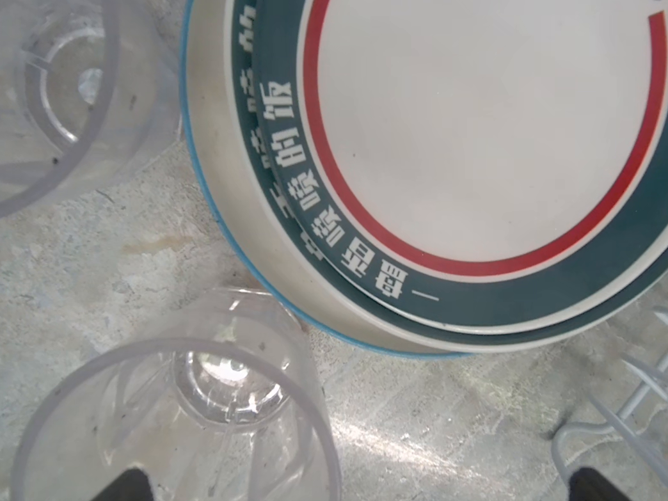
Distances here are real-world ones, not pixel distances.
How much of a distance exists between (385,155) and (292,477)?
0.152m

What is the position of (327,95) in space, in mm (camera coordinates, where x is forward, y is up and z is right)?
(158, 53, -2)

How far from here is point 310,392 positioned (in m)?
0.202

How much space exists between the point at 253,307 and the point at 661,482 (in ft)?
0.789

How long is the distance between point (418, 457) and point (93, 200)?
190 millimetres

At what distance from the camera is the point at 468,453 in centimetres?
21.8

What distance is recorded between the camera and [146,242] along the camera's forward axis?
0.194 metres

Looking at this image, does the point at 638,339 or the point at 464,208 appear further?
the point at 638,339

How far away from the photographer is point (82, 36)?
17.9cm

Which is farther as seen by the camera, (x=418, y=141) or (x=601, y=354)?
(x=601, y=354)

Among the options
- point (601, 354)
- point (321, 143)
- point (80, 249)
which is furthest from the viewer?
point (601, 354)

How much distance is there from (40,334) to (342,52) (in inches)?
6.78

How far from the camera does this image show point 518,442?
0.716 ft

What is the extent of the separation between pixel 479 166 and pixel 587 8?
7.0cm

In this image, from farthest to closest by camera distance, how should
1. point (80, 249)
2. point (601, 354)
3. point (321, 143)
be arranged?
point (601, 354) > point (80, 249) > point (321, 143)

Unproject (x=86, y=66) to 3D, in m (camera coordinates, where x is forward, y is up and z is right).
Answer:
(0.182, 0.070, -0.101)

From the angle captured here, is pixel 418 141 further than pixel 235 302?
No

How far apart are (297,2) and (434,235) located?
0.308 feet

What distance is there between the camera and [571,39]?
0.163 metres

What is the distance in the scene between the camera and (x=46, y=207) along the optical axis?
190 millimetres

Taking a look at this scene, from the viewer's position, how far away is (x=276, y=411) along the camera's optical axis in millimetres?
207

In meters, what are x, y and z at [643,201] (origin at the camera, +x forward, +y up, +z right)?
(0.166, 0.018, 0.126)

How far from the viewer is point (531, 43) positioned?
163mm
